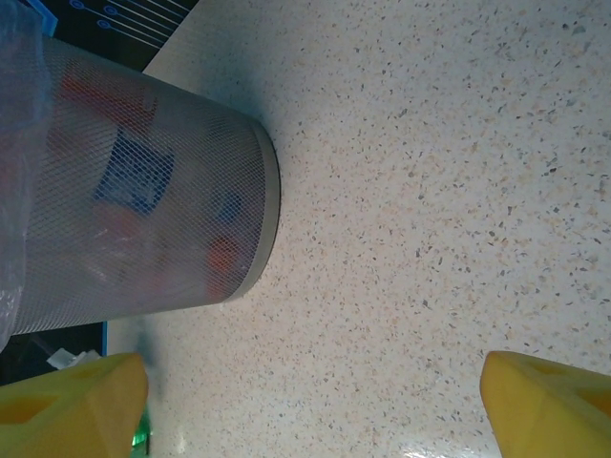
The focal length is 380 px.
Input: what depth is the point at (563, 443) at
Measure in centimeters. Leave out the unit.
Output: 6.6
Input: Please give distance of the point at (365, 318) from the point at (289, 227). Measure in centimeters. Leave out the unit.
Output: 11.2
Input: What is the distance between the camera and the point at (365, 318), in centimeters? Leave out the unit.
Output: 26.9
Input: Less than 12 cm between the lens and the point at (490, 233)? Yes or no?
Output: No.
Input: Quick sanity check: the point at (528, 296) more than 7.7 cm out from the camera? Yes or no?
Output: Yes.
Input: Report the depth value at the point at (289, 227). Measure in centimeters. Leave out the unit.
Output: 33.8
